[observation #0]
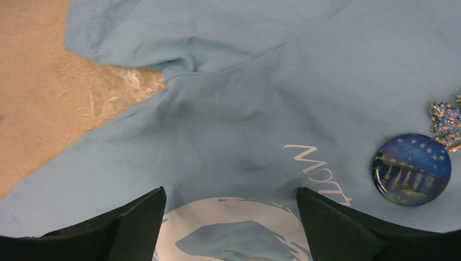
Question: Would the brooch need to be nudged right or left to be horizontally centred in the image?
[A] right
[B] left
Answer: B

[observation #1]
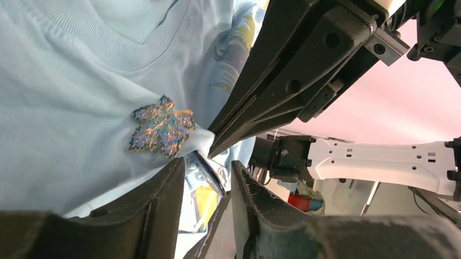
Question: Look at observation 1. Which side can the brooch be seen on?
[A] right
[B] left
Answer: B

